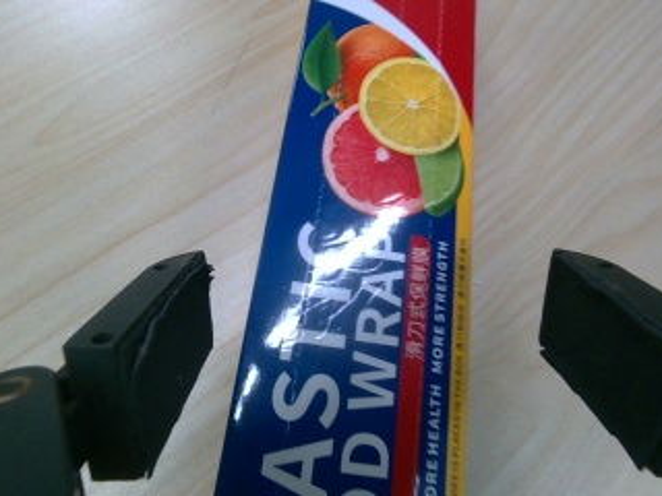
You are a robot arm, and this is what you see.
the plastic wrap box at column 360, row 300 z-depth: 10.1 centimetres
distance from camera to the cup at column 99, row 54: Cup not visible
